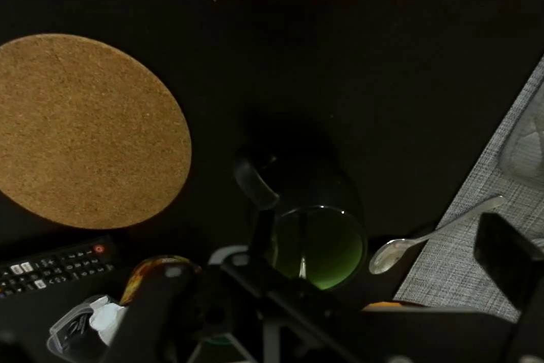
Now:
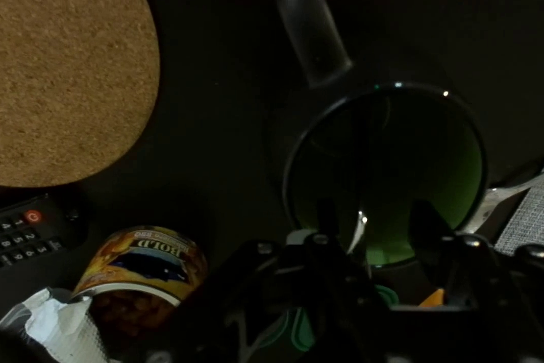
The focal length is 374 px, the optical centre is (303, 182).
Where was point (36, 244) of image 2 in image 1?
[97, 266]
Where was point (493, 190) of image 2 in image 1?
[402, 240]
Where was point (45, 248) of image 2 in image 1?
[103, 268]
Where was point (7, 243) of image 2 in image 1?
[78, 265]
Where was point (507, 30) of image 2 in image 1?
[406, 148]
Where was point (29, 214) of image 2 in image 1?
[96, 247]
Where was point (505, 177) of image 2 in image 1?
[411, 232]
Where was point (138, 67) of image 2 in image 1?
[178, 162]
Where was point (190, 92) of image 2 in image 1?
[208, 175]
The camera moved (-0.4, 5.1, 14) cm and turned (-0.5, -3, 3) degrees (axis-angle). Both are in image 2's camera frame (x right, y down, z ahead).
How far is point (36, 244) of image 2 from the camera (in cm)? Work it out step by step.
Same point in image 1: (97, 266)
Lens distortion: small
Without the rotation = (97, 266) rotated by (0.5, 3, -3) degrees = (127, 270)
Shift in x = 127 - 36 = 91 px
Pixels from centre = 127 - 303 = -176 px
Depth = (focal length · move right - pixels from centre · move ahead) / shift = (374 · (-0.4) - (-176) · 14) / 91 = (-149.6 - (-2464)) / 91 = 2314.4 / 91 = 25.4 cm
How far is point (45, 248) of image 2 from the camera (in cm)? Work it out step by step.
Same point in image 1: (103, 268)
Lens distortion: small
Without the rotation = (103, 268) rotated by (0.5, 3, -3) degrees = (132, 272)
Shift in x = 132 - 45 = 87 px
Pixels from centre = 132 - 303 = -171 px
Depth = (focal length · move right - pixels from centre · move ahead) / shift = (374 · (-0.4) - (-171) · 14) / 87 = (-149.6 - (-2394)) / 87 = 2244.4 / 87 = 25.8 cm
